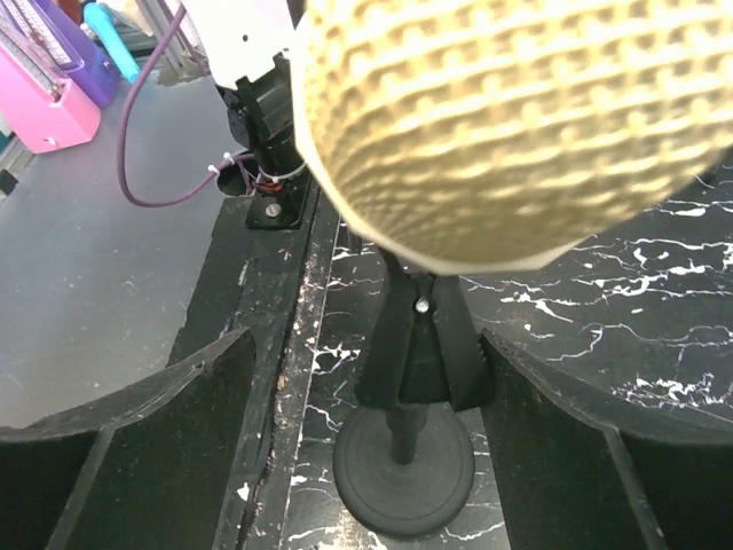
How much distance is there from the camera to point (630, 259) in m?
0.423

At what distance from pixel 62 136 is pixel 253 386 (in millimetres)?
574

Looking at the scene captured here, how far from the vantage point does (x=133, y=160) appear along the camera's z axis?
0.669 metres

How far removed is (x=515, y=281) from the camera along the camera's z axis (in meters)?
0.433

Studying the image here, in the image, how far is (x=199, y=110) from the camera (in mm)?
711

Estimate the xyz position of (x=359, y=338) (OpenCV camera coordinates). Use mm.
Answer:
(-8, 56, 431)

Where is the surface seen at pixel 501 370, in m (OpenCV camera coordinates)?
(0.035, 0.024, 0.119)

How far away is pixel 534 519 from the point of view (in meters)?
0.096

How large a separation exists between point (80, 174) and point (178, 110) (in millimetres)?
179

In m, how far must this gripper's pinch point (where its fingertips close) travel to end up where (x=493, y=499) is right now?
0.252

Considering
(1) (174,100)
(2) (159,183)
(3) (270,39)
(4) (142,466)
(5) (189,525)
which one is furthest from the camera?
(1) (174,100)

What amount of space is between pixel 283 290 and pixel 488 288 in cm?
21.3

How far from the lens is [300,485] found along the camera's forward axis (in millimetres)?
364

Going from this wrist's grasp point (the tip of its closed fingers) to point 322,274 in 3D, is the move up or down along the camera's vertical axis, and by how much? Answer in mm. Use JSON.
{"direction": "up", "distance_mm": 25}

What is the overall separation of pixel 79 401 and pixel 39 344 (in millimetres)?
108

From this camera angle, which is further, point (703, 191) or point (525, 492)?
point (703, 191)

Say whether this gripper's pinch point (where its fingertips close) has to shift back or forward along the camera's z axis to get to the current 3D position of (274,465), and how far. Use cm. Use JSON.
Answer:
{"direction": "forward", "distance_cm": 23.5}

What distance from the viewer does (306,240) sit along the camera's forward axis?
51.8cm

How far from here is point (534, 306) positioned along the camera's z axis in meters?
0.415

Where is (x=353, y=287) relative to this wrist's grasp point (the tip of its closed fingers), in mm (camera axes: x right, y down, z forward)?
(-13, -12, 316)

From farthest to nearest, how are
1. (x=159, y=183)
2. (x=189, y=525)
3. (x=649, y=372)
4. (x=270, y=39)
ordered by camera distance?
1. (x=159, y=183)
2. (x=270, y=39)
3. (x=649, y=372)
4. (x=189, y=525)

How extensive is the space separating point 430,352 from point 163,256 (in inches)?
18.79

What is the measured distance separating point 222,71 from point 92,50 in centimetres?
51.6

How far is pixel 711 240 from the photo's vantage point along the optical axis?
0.419 m

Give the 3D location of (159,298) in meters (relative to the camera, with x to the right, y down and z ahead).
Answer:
(-0.234, 0.021, 0.504)

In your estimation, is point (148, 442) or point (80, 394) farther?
point (80, 394)

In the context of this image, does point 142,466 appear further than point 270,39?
No
